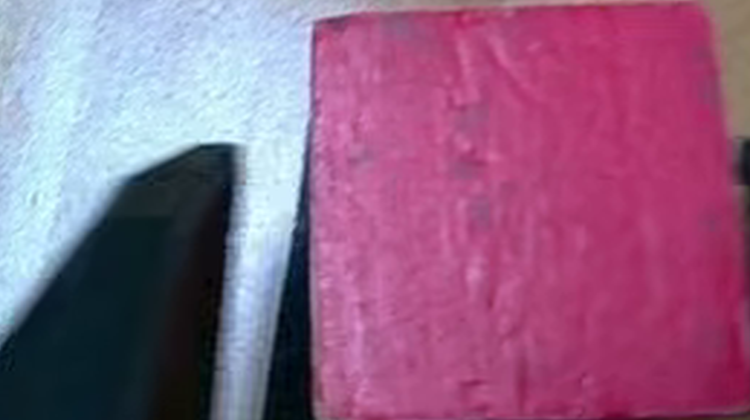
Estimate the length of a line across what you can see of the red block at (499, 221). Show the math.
Real size ≈ 4.0 cm
Endpoints: (311, 228), (739, 213)
Size in pixels = √((739 - 311)² + (228 - 213)²) = 428 px
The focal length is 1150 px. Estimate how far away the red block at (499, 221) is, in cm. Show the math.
Depth = focal length · real size / size in pixels = 1150 · 4.0 / 428 = 10.7 cm
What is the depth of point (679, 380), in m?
0.101
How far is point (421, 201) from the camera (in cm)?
10.7
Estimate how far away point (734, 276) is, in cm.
10.4
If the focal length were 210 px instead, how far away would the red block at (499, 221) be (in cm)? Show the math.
Depth = focal length · real size / size in pixels = 210 · 4.0 / 428 = 2.0 cm
